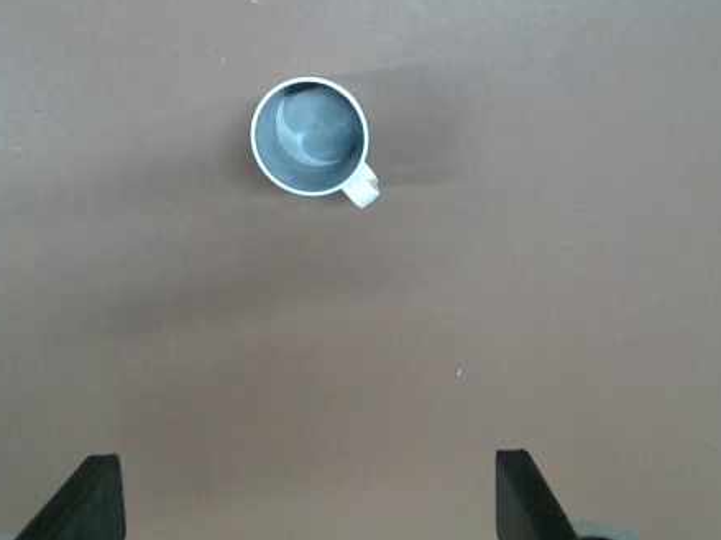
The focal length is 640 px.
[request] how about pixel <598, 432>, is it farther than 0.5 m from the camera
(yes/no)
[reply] Yes.
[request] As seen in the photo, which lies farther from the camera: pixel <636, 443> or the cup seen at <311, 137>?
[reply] Pixel <636, 443>.
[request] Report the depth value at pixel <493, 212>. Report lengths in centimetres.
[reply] About 55.7 cm.
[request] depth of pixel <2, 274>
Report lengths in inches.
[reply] About 23.0 in.
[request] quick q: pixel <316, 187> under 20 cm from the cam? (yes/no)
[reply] No.
